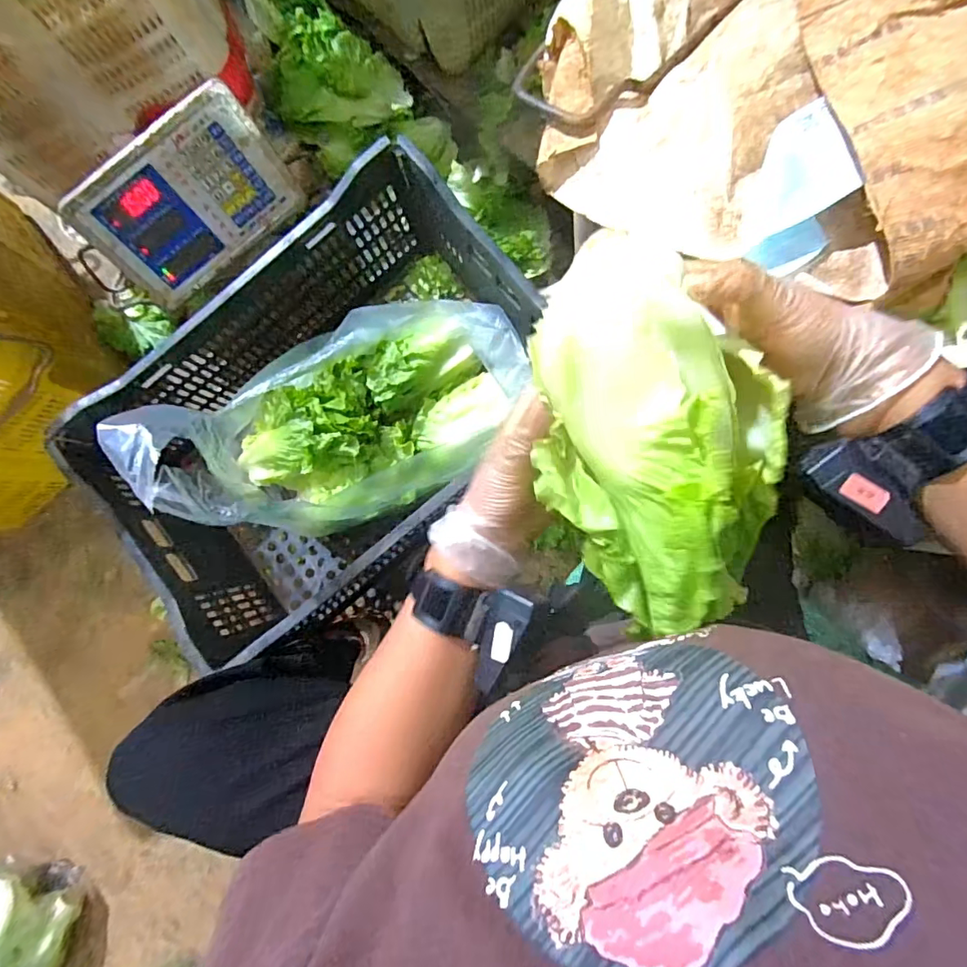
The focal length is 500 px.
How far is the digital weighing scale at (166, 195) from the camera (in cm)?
63.2
